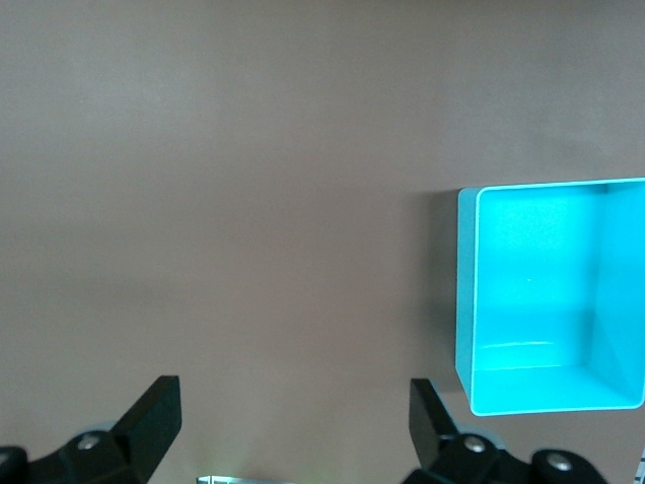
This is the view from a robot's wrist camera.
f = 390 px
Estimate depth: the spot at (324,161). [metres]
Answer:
0.571
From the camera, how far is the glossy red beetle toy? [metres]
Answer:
Not found.
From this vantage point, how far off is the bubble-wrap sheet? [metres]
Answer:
Can't see any bubble-wrap sheet.
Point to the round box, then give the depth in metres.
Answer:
Not visible.
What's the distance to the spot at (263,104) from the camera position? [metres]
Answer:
0.554
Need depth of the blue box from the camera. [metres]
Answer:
0.611
